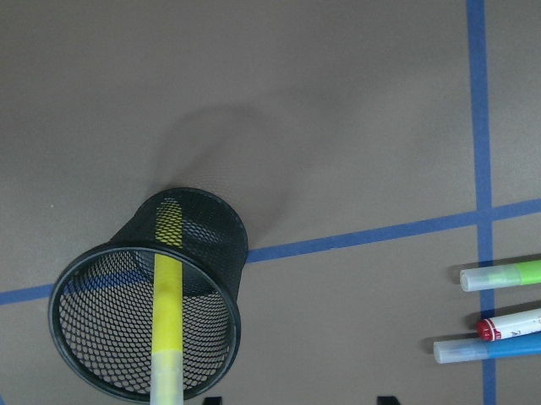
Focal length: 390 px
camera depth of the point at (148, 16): 22.7 centimetres
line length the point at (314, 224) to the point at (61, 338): 16.1 centimetres
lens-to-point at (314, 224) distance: 26.7 centimetres
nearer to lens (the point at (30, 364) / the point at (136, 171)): The point at (136, 171)
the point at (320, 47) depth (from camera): 23.1 centimetres
